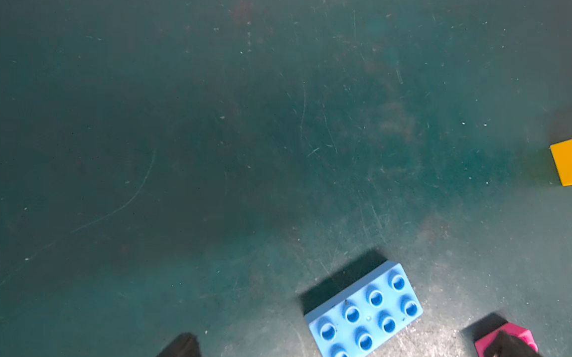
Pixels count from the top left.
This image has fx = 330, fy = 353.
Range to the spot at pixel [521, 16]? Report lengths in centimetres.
24.1 centimetres.
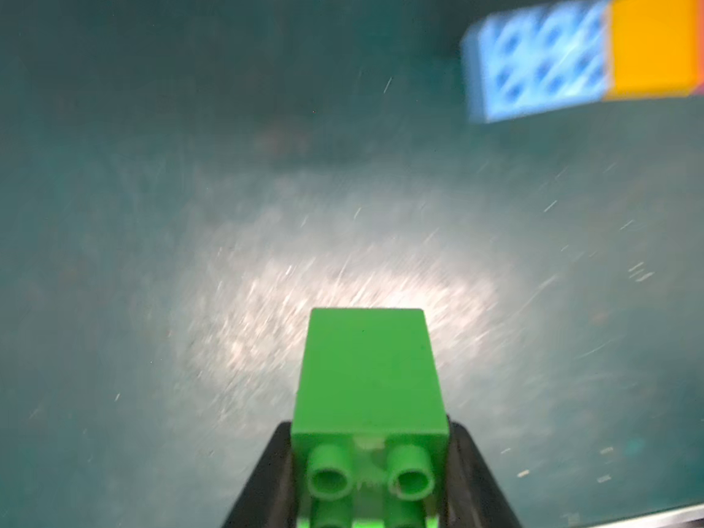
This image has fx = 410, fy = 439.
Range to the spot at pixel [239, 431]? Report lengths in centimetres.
23.6 centimetres.
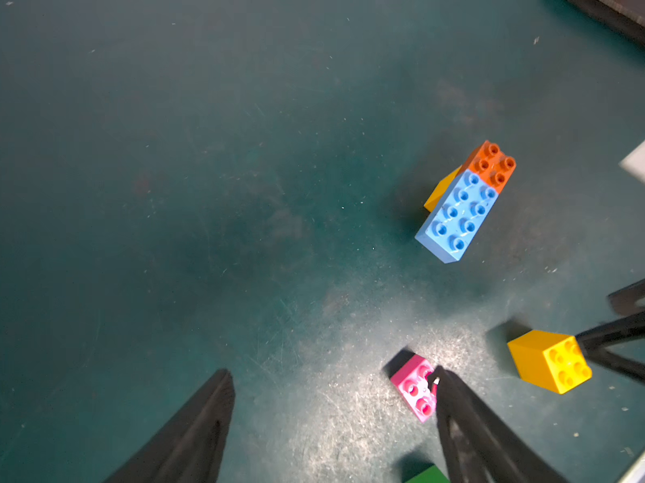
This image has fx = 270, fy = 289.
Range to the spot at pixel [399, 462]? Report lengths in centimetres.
21.4 centimetres.
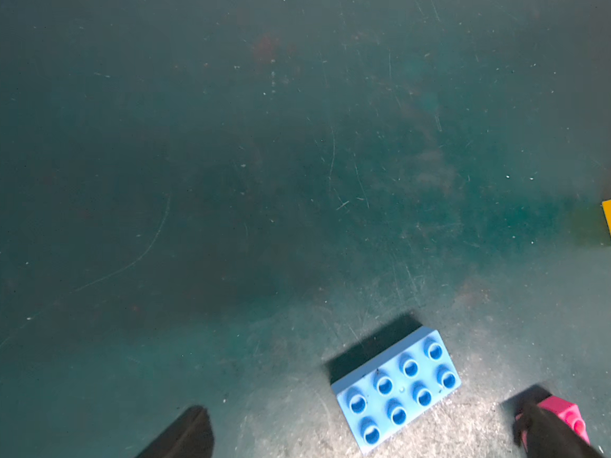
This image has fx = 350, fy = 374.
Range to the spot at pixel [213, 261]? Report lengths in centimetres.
19.7 centimetres.
